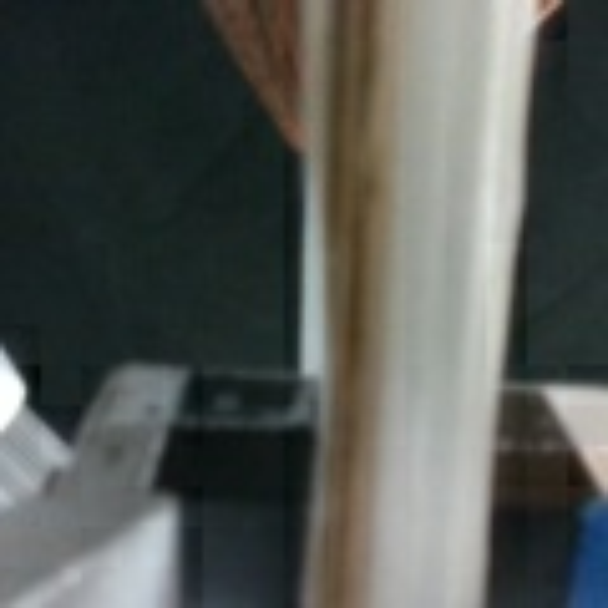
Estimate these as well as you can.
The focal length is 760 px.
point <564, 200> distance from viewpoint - 50.7 cm
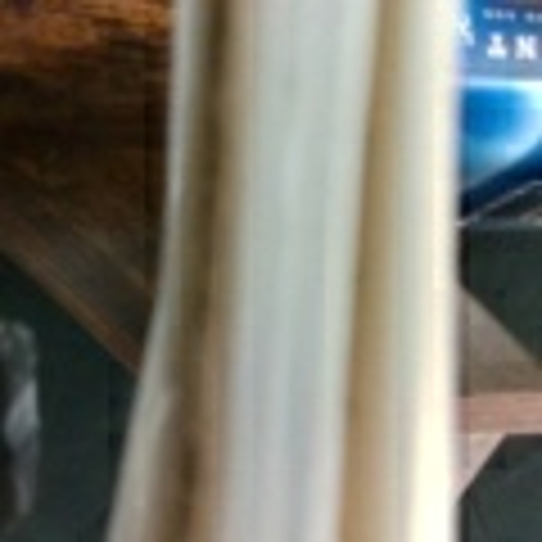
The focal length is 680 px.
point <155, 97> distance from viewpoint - 28.4 cm
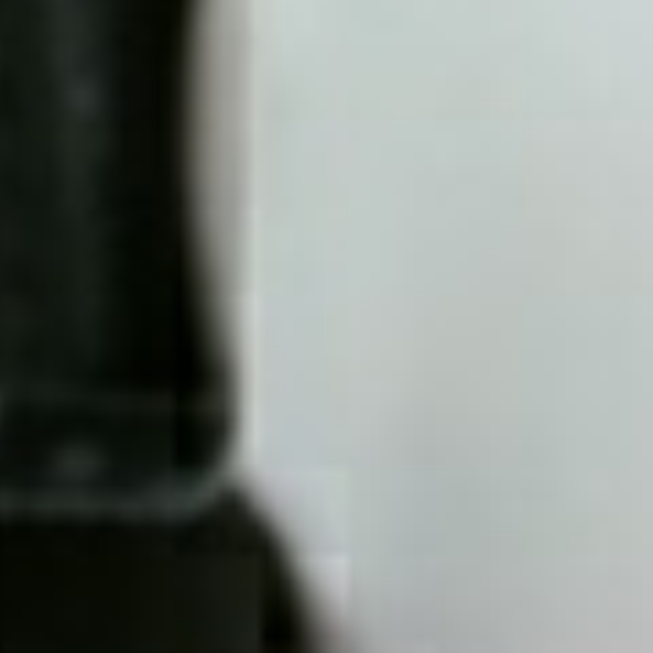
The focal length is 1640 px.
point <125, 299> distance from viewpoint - 5.9 cm
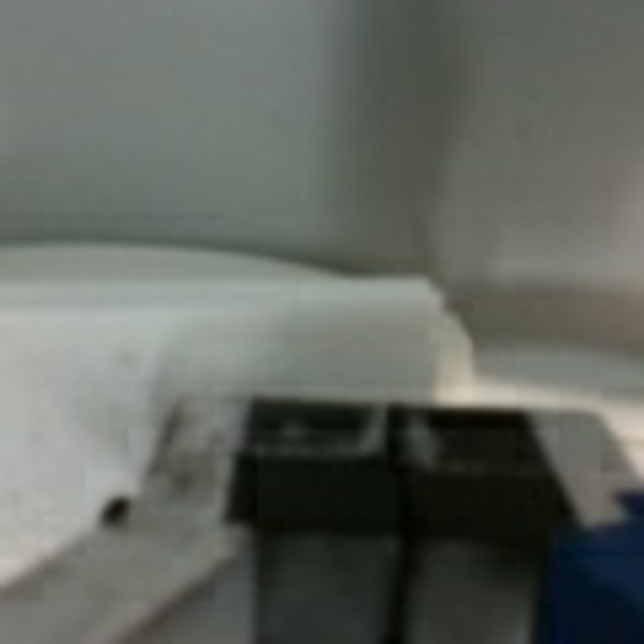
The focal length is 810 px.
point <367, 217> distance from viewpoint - 7.7 cm
